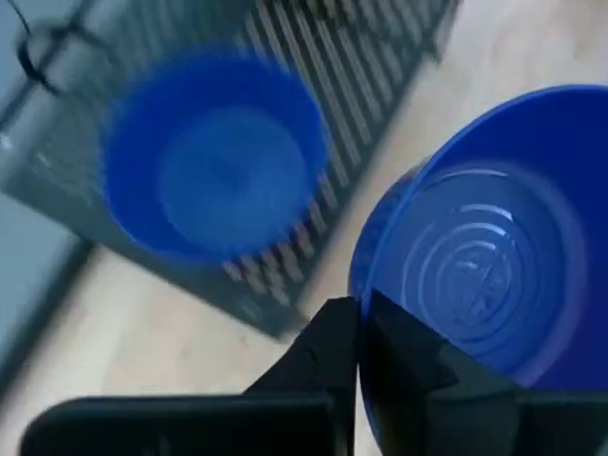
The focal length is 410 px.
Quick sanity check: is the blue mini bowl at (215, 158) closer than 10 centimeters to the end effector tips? No.
